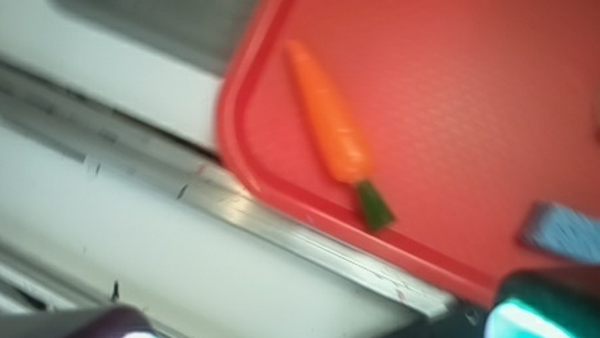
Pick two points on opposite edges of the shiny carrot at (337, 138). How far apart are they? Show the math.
Actual span ~ 12.7 cm
Edge pixels: (289, 41), (382, 227)
Apparent span = sqrt((382 - 289)**2 + (227 - 41)**2) = 208 px
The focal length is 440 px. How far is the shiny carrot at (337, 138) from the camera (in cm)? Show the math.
Distance = focal length * actual span / apparent span = 440 * 12.7 / 208 = 26.9 cm
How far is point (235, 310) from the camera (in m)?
0.28
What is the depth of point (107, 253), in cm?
28.4
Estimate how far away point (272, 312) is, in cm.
28.1
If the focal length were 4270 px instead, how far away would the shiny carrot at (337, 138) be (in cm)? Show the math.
Distance = focal length * actual span / apparent span = 4270 * 12.7 / 208 = 260.7 cm
